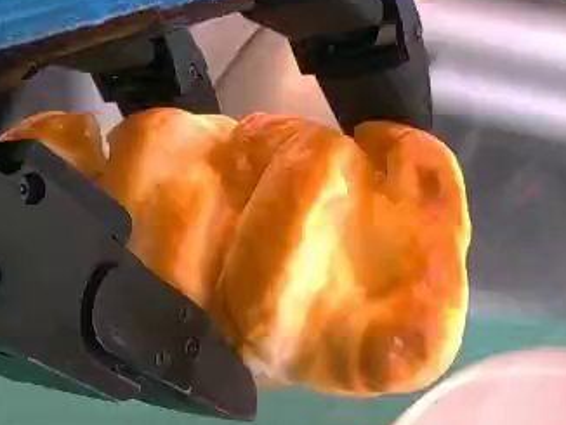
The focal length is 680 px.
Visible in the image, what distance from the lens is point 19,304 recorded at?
0.080 meters

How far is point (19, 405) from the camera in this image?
0.324 metres

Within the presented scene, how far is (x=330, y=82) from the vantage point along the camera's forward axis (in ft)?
0.458

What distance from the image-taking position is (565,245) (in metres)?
1.266

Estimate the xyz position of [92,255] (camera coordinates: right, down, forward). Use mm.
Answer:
(-25, 6, 89)

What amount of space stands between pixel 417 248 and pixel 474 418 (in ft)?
0.553

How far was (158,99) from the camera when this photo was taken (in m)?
0.144

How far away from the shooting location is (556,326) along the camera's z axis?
1.474ft

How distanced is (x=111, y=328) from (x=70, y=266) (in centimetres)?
1.1

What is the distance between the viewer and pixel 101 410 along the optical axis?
33.0cm

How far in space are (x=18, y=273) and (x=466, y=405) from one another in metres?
0.218

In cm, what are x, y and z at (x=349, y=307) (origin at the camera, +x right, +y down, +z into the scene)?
(1.1, 1.6, 11.8)

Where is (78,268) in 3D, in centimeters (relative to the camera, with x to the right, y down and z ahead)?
(-2.6, 0.7, 8.7)

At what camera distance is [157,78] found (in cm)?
14.3

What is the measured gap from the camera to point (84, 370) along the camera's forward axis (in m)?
0.089
